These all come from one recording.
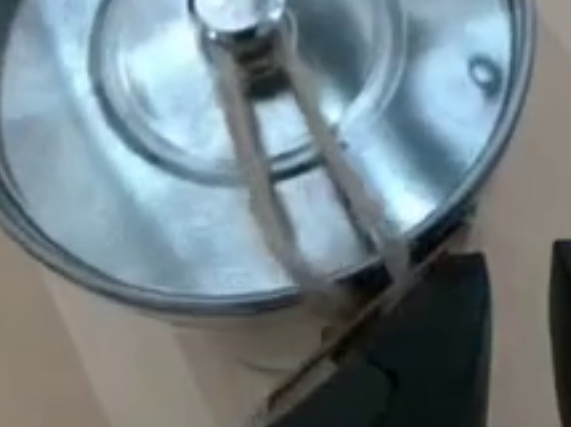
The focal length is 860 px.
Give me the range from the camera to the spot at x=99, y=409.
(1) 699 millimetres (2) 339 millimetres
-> (2) 339 millimetres
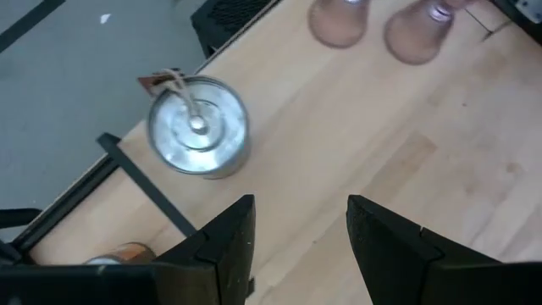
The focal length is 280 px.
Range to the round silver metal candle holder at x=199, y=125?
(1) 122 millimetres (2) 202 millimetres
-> (2) 202 millimetres
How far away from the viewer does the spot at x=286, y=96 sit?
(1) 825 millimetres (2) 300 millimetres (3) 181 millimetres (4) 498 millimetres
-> (2) 300 millimetres
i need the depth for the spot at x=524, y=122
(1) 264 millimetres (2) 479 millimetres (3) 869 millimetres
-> (2) 479 millimetres
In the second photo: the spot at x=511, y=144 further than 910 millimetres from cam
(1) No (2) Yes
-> (1) No
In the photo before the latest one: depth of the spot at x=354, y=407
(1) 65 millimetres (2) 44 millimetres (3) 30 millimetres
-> (1) 65 millimetres
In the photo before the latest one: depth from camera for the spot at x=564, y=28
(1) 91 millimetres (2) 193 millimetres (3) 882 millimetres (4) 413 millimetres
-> (2) 193 millimetres
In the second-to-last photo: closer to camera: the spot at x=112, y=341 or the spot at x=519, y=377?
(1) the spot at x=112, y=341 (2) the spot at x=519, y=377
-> (2) the spot at x=519, y=377
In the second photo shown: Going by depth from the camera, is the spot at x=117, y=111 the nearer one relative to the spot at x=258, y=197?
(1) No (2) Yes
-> (1) No
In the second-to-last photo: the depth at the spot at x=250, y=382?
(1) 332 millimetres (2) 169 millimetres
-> (1) 332 millimetres
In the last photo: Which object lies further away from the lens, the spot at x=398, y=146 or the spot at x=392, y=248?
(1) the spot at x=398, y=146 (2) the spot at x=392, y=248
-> (1) the spot at x=398, y=146
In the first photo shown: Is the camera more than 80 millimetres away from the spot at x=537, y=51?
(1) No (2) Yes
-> (2) Yes
